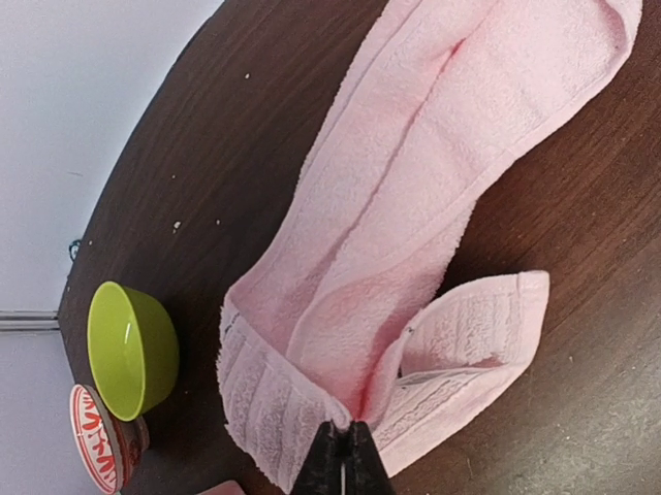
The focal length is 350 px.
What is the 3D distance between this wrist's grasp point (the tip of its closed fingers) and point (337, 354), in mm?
60

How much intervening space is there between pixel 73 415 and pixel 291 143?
0.365m

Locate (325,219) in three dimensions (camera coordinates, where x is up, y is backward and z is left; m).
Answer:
(0.019, -0.173, 0.007)

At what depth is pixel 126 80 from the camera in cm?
32.2

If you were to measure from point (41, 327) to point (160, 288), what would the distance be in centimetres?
43.2

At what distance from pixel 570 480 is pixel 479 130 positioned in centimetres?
18.1

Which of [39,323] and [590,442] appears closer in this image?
[590,442]

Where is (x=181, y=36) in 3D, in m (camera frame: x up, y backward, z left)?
(0.259, -0.322, 0.185)

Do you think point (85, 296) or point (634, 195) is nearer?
point (634, 195)

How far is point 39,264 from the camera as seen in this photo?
0.407 meters

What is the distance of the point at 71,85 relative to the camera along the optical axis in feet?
0.912

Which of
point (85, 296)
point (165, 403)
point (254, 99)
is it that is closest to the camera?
point (254, 99)

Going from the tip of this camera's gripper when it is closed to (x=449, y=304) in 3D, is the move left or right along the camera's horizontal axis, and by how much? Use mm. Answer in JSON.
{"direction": "right", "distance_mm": 43}

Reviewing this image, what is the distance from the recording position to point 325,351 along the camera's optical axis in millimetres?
154

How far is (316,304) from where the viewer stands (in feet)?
0.534

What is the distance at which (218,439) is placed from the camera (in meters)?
0.236

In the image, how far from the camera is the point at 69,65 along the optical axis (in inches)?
10.24

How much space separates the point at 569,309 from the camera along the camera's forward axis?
0.136 m

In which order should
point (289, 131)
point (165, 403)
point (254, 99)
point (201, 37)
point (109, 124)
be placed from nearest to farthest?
1. point (289, 131)
2. point (254, 99)
3. point (165, 403)
4. point (201, 37)
5. point (109, 124)

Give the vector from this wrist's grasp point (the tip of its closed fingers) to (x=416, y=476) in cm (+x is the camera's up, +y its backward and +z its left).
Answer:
(-6.8, -7.0, -4.2)

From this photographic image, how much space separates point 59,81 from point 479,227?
43.3 cm

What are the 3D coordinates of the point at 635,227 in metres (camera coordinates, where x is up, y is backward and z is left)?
(0.014, -0.122, -0.139)

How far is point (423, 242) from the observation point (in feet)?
0.513

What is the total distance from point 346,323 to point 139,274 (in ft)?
0.805

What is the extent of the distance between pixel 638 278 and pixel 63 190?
22.63 inches

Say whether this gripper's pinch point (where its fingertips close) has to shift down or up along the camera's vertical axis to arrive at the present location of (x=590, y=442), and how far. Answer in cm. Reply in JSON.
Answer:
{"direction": "down", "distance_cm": 3.7}

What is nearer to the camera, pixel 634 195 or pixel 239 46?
pixel 634 195
